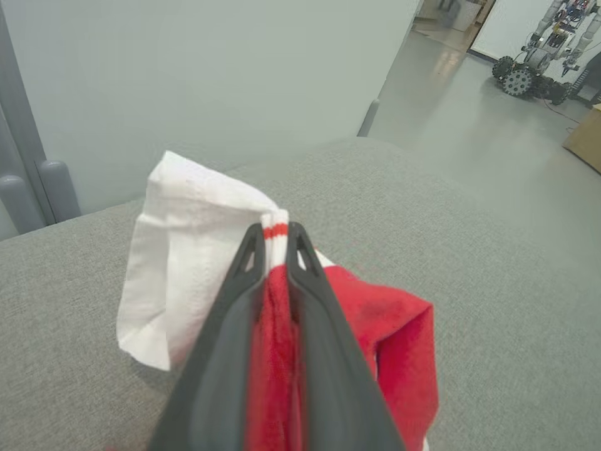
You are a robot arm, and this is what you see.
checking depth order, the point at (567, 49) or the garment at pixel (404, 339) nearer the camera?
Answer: garment at pixel (404, 339)
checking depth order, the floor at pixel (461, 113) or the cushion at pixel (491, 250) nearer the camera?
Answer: cushion
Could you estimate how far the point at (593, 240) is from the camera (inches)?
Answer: 53.1
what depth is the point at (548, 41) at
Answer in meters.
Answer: 2.754
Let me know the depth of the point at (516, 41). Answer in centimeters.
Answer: 319.9
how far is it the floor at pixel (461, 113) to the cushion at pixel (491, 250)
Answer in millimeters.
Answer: 2050
